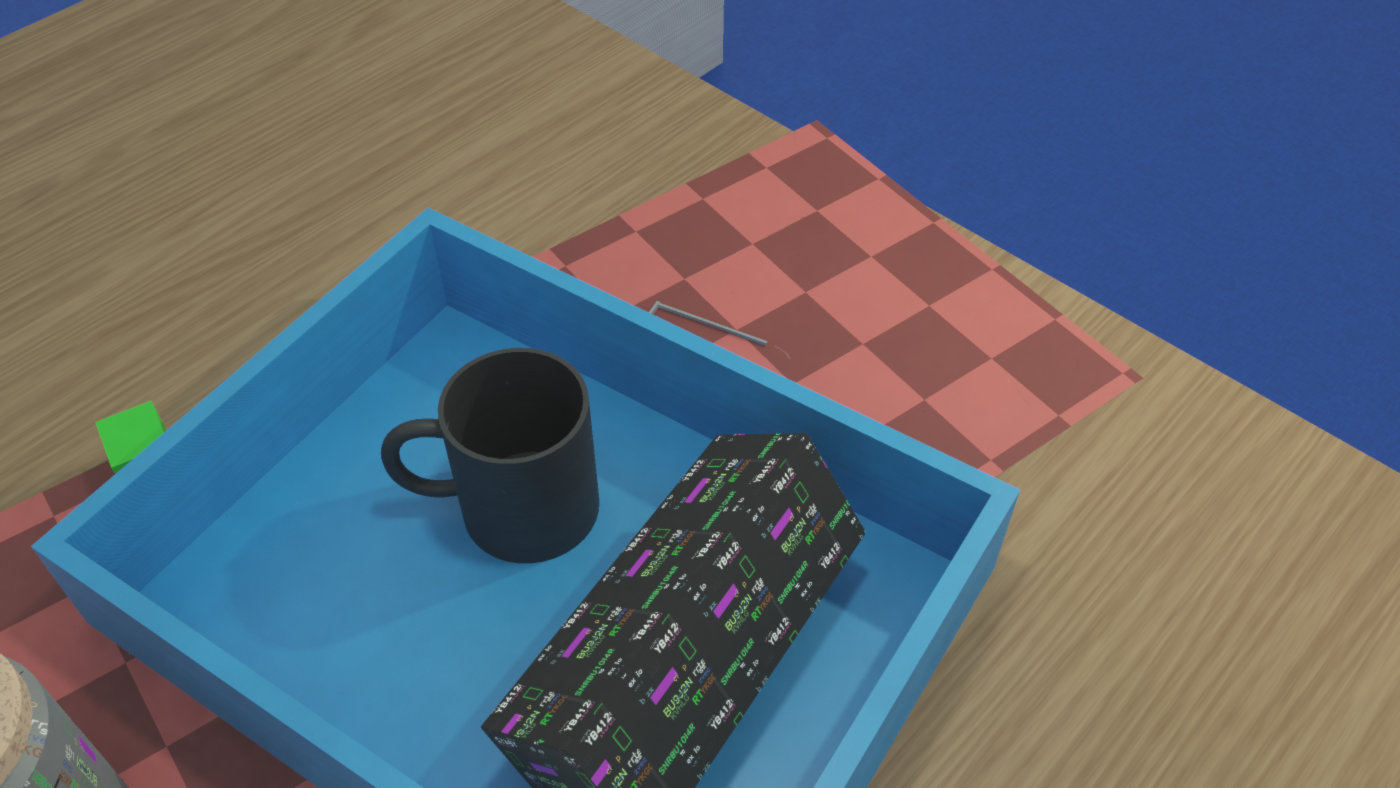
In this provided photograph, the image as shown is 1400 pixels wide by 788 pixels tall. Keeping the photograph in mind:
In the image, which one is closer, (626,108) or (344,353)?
(344,353)

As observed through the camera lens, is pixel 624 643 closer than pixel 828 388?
Yes

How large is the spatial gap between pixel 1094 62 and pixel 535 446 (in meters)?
2.026

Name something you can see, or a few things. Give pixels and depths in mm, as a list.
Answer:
- hex key (707, 323): 827 mm
- box (683, 623): 583 mm

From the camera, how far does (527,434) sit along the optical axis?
29.15 inches

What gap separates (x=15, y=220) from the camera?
0.895 metres

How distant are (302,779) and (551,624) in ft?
0.479

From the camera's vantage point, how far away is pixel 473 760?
0.633 m

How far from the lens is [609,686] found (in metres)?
0.557

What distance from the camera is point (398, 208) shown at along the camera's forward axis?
903mm

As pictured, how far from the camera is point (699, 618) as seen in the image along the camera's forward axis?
0.590 meters

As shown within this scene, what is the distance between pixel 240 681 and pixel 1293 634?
21.34 inches

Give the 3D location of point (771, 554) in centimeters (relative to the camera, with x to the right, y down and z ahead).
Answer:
(3.5, 7.9, 62.5)

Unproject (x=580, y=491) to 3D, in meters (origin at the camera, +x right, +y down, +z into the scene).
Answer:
(-0.065, 0.053, 0.685)

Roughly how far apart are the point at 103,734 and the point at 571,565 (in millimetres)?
253

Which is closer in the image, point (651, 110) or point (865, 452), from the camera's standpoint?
point (865, 452)

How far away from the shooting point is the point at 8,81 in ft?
3.277

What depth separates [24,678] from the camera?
525mm
